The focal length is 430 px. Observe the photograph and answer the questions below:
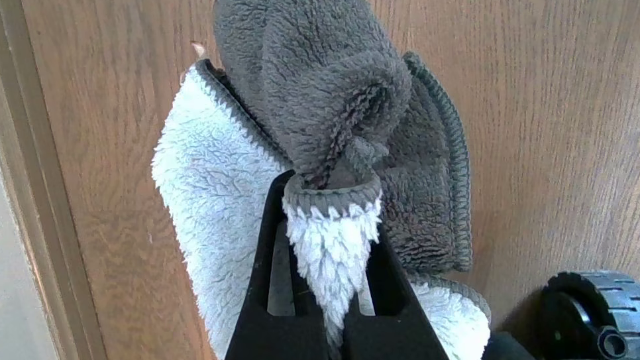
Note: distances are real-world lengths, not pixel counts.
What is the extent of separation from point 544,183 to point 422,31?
8.77 inches

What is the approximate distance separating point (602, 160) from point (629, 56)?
0.107 meters

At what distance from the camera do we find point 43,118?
42.0cm

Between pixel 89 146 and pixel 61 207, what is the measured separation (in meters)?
0.074

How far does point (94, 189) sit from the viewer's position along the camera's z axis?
463 mm

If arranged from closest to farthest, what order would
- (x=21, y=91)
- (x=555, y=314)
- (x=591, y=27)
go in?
1. (x=21, y=91)
2. (x=591, y=27)
3. (x=555, y=314)

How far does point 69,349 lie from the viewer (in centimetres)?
47.2

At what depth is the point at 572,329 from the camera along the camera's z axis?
18.60 inches

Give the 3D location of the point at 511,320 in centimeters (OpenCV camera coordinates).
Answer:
(24.6, 18.3, 57.5)

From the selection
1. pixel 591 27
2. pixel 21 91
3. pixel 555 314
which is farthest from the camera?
pixel 555 314

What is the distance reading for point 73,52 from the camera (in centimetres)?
41.1

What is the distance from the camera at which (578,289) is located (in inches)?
19.23

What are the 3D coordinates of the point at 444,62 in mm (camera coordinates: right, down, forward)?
(121, -116, 452)

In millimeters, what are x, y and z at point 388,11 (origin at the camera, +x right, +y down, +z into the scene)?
(63, -159, 430)

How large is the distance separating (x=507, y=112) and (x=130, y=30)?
0.389m

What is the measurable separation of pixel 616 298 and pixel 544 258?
9.7cm

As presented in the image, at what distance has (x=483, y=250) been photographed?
533mm

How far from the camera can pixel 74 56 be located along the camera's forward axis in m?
0.412

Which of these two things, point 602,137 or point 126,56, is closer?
point 126,56

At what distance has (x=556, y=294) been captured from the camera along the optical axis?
1.691 feet

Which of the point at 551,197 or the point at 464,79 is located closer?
the point at 464,79

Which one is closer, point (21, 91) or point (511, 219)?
point (21, 91)

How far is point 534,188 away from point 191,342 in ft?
1.521
